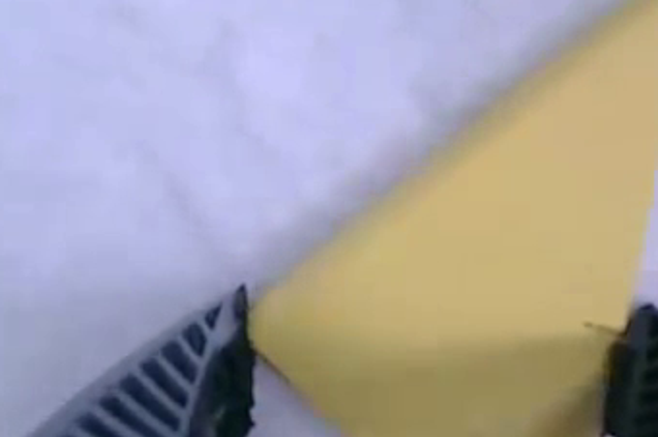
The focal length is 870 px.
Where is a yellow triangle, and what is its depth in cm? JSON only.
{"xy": [449, 329], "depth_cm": 11.8}
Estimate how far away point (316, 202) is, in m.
0.119
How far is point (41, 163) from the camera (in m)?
0.117
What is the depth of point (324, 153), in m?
0.116
